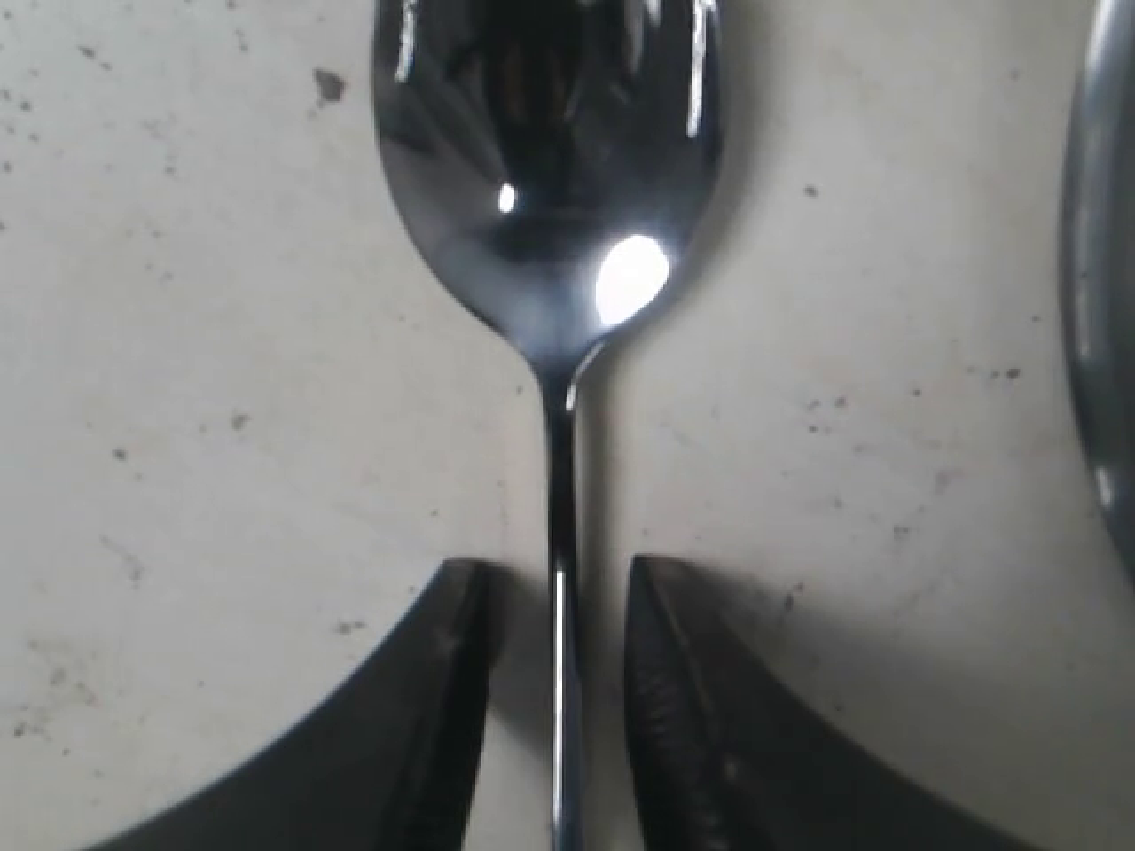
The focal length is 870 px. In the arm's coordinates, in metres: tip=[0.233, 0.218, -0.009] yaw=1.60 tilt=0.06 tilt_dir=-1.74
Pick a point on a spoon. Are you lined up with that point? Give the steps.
Spoon: at (554, 128)
Spot straight below the gripper: (561, 621)
Error right in the image ~ -0.003 m
Error up in the image ~ 0.065 m
Image right, in the arm's axes = (cos(yaw), sin(yaw)) = (cos(1.60), sin(1.60)) = (-0.029, 1.000)
Image up, in the arm's axes = (-sin(yaw), cos(yaw)) = (-1.000, -0.029)
Move = error right * image right + error up * image up = -0.003 * (-0.029, 1.000) + 0.065 * (-1.000, -0.029) = (-0.065, -0.005) m
New position = tip + move = (0.233, 0.218) + (-0.065, -0.005) = (0.168, 0.213) m
Distance to move = sqrt((-0.065)**2 + (-0.005)**2) = 0.065 m
Lined up (within 0.02 m)? 0.065 >= 0.02, so no
